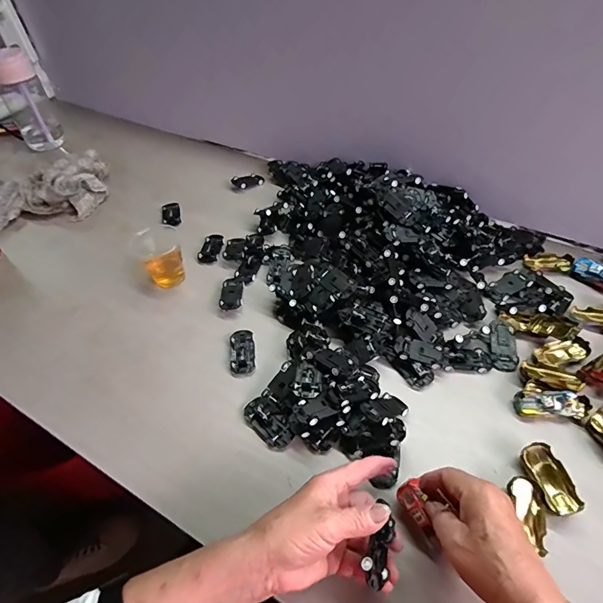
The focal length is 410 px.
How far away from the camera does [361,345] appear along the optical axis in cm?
49.3

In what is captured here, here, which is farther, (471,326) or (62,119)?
(62,119)

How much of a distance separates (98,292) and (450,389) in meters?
0.504

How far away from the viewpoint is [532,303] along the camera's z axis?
53.8cm

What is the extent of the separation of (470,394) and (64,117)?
974 mm

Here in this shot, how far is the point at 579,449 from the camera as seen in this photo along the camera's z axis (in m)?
0.425

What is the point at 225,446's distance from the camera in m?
0.438

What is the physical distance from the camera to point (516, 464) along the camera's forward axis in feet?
1.369

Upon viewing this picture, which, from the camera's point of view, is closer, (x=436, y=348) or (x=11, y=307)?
(x=436, y=348)

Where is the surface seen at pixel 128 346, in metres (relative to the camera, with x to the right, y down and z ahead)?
(-0.230, 0.061, 0.547)

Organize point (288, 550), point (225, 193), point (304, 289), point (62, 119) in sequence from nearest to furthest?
point (288, 550) → point (304, 289) → point (225, 193) → point (62, 119)

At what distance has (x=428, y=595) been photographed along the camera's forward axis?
1.143ft

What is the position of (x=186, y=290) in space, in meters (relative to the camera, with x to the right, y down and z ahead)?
(-0.168, -0.016, 0.602)

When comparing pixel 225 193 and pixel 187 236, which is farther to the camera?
pixel 225 193

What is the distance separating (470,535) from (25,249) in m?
0.733

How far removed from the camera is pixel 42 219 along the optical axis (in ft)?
2.323

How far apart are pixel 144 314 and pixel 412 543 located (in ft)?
1.420

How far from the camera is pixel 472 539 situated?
301 millimetres

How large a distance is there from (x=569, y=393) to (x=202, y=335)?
43.7cm

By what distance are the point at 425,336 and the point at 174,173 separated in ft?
1.838

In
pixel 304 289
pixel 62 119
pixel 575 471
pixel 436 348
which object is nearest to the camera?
pixel 575 471

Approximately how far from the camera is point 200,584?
0.986ft

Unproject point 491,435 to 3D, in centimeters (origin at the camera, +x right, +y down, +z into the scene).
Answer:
(20.4, 14.5, 44.3)
